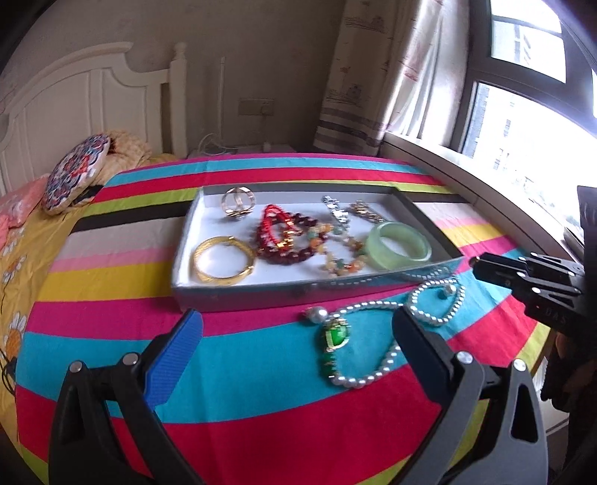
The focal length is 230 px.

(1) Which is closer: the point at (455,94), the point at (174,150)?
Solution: The point at (455,94)
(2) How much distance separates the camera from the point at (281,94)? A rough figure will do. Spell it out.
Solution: Nine hundred fifty-eight millimetres
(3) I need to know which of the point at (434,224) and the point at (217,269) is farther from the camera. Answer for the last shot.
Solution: The point at (434,224)
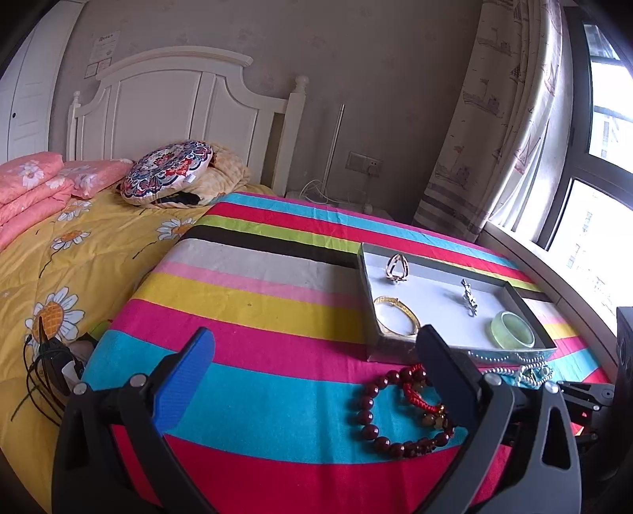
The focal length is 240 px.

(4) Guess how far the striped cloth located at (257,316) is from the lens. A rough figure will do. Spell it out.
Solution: Two hundred ten millimetres
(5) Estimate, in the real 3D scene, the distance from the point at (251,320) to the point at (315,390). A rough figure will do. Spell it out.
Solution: Eighty-four millimetres
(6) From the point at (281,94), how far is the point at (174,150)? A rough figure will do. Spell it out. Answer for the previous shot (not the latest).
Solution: Five hundred eighty-eight millimetres
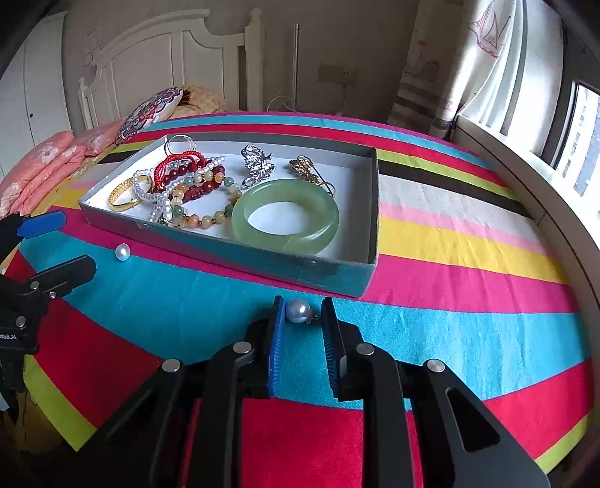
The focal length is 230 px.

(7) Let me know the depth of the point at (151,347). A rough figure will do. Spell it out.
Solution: One hundred seven millimetres
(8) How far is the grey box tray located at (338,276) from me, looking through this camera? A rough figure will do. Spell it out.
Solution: One hundred twenty-four millimetres
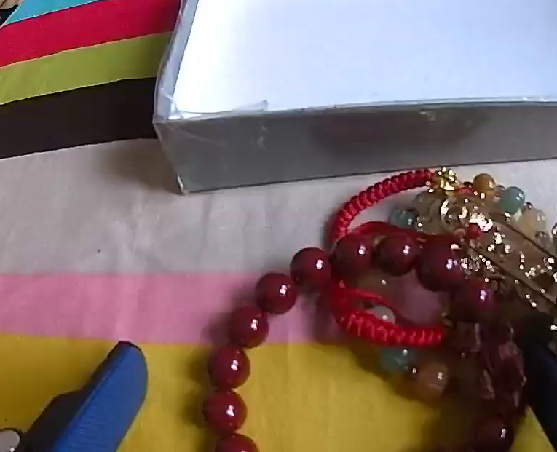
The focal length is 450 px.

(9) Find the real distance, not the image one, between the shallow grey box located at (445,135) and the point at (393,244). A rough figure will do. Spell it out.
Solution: Forty-seven millimetres
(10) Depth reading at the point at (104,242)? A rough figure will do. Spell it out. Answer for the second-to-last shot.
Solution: One hundred sixty-two millimetres
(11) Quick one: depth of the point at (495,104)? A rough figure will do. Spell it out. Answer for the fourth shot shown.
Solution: One hundred twenty-five millimetres
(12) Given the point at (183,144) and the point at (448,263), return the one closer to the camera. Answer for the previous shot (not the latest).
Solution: The point at (448,263)
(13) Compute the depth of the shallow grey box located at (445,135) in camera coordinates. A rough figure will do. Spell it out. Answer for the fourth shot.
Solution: One hundred thirty-seven millimetres
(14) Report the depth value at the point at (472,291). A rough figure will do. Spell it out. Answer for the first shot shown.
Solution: Two hundred fifteen millimetres
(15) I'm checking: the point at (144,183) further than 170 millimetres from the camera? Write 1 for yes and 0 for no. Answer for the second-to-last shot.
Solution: 1
